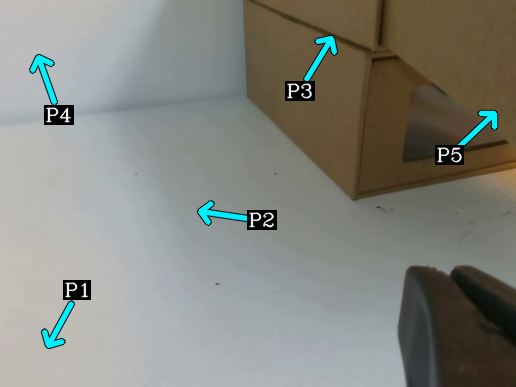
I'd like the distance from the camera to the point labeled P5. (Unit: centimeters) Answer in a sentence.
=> The point labeled P5 is at a depth of 28.4 cm.
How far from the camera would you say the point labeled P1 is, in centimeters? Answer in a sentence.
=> The point labeled P1 is at a depth of 30.2 cm.
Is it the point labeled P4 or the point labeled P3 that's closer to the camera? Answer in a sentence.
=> From the camera's viewpoint, the closer of the point labeled P4 and the point labeled P3 is the point labeled P3.
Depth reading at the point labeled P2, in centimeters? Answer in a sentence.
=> As far as I can tell, the point labeled P2 is 43.4 cm from the camera.
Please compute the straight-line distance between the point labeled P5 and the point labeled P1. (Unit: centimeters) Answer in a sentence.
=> The 3D distance between the point labeled P5 and the point labeled P1 comes to 29.9 cm.
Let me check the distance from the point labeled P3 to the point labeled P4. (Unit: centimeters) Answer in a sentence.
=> The point labeled P3 and the point labeled P4 are 36.5 cm apart.
